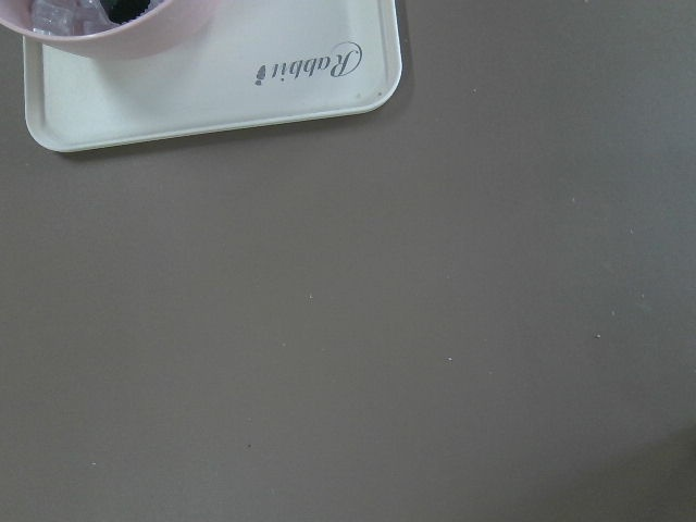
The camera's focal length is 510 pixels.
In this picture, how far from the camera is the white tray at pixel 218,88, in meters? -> Roughly 0.405 m
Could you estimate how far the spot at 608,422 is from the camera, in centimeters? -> Roughly 36.1 cm
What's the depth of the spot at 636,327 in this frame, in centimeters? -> Roughly 36.5 cm
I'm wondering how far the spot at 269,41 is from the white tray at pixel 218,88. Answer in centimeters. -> Roughly 5.5 cm
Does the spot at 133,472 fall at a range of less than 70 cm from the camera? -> Yes
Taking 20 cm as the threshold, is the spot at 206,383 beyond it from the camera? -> Yes
